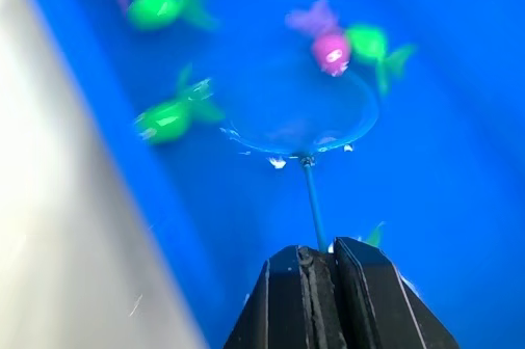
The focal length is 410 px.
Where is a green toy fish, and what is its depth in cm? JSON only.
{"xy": [157, 8], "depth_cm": 17.8}
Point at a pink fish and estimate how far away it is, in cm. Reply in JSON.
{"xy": [318, 22], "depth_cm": 20.0}
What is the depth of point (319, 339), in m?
0.064
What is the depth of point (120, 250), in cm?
17.4
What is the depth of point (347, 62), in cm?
19.5
